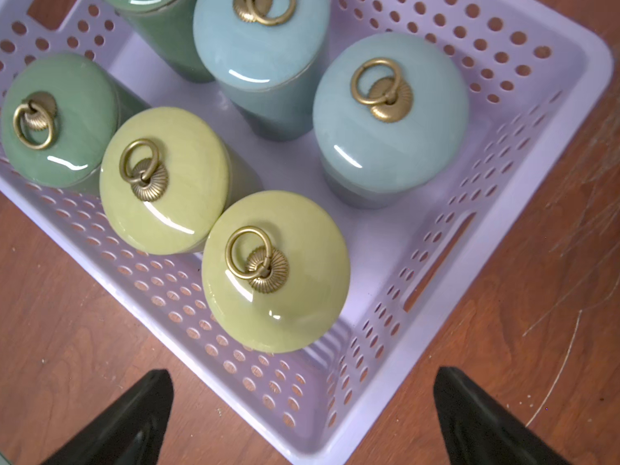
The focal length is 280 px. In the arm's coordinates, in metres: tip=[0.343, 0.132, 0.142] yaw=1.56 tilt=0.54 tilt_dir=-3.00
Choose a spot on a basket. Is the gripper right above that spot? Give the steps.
Basket: pixel (187, 302)
Where the gripper would land: (314, 346)
Gap right in the image ~ -0.088 m
Gap up in the image ~ 0.010 m
Image right, in the arm's axes = (cos(yaw), sin(yaw)) = (cos(1.56), sin(1.56)) = (0.011, 1.000)
Image up, in the arm's axes = (-sin(yaw), cos(yaw)) = (-1.000, 0.011)
Move = gap right * image right + gap up * image up = -0.088 * (0.011, 1.000) + 0.010 * (-1.000, 0.011) = (-0.011, -0.088) m
Target = tip + move = (0.343, 0.132) + (-0.011, -0.088) = (0.332, 0.044) m
Length of the move = sqrt((-0.011)**2 + (-0.088)**2) = 0.089 m
Lined up (within 0.02 m)? 0.089 >= 0.02, so no
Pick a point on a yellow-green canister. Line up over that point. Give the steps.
Yellow-green canister: pixel (276, 271)
Where the gripper would land: (314, 346)
Gap right in the image ~ -0.017 m
Gap up in the image ~ 0.034 m
Image right, in the arm's axes = (cos(yaw), sin(yaw)) = (cos(1.56), sin(1.56)) = (0.011, 1.000)
Image up, in the arm's axes = (-sin(yaw), cos(yaw)) = (-1.000, 0.011)
Move = gap right * image right + gap up * image up = -0.017 * (0.011, 1.000) + 0.034 * (-1.000, 0.011) = (-0.034, -0.017) m
Target = tip + move = (0.343, 0.132) + (-0.034, -0.017) = (0.309, 0.115) m
Length of the move = sqrt((-0.034)**2 + (-0.017)**2) = 0.038 m
Lined up before the move (within 0.02 m)? 0.038 >= 0.02, so no
